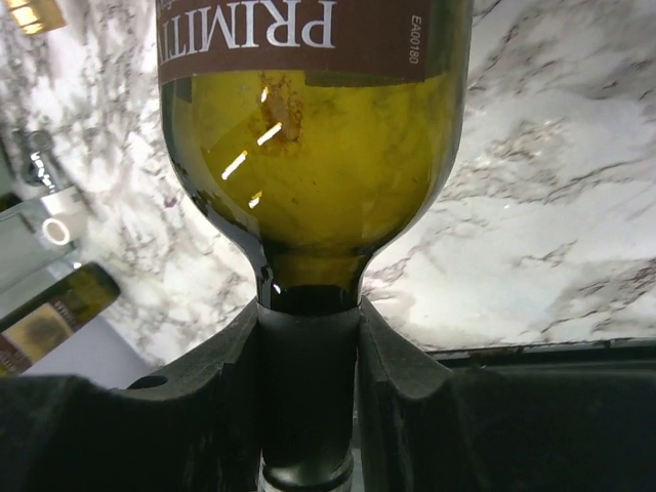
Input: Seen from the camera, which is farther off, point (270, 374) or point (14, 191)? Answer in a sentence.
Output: Between point (270, 374) and point (14, 191), the object deeper in the scene is point (14, 191).
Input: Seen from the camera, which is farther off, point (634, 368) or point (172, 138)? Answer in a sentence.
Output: Between point (634, 368) and point (172, 138), the object deeper in the scene is point (634, 368).
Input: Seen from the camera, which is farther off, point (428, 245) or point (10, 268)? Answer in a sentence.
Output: Between point (428, 245) and point (10, 268), the object deeper in the scene is point (10, 268).
